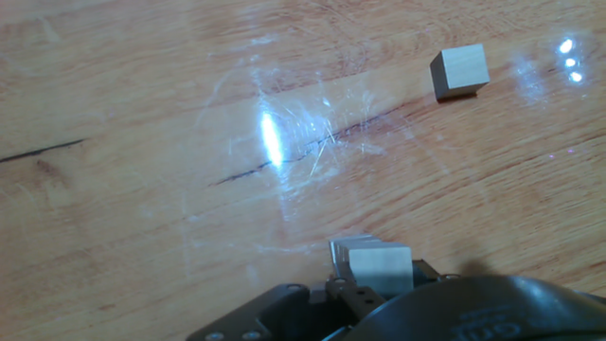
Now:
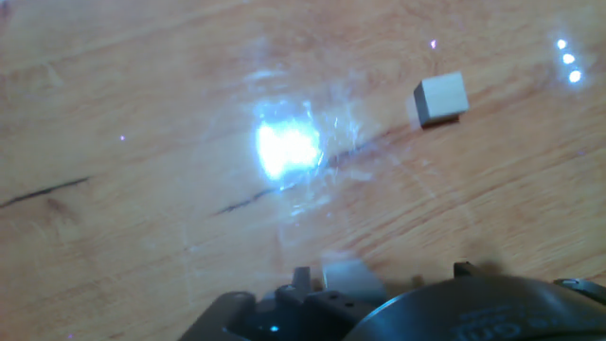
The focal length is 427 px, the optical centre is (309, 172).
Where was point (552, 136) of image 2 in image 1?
[571, 116]
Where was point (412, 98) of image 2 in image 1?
[428, 71]
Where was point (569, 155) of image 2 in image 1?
[587, 136]
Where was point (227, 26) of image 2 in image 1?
out of view
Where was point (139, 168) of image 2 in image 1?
[138, 131]
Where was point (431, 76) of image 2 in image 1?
[450, 47]
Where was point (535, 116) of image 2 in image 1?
[554, 95]
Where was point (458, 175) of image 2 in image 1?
[473, 152]
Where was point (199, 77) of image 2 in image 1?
[205, 38]
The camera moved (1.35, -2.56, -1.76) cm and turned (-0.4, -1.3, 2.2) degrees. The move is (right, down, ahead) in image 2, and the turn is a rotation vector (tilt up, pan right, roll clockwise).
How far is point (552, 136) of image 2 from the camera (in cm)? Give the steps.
In image 1: (571, 116)
Lens distortion: small
Corrected for the turn = (571, 116) rotated by (0.4, 1.3, -2.2) degrees = (582, 102)
Parallax in y = 102 - 136 = -34 px
Pixels from centre = 102 - 172 = -70 px
Depth = (focal length * move down - pixels from centre * move ahead) / parallax = (427 * (-2.56) - (-70) * (-1.76)) / (-34) = (-1093.12 - 123.2) / (-34) = -1216.32 / (-34) = 35.8 cm
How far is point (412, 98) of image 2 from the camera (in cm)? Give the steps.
In image 1: (428, 71)
Lens distortion: small
Corrected for the turn = (428, 71) rotated by (0.4, 1.3, -2.2) degrees = (435, 62)
Parallax in y = 62 - 98 = -36 px
Pixels from centre = 62 - 172 = -110 px
Depth = (focal length * move down - pixels from centre * move ahead) / parallax = (427 * (-2.56) - (-110) * (-1.76)) / (-36) = (-1093.12 - 193.6) / (-36) = -1286.72 / (-36) = 35.7 cm
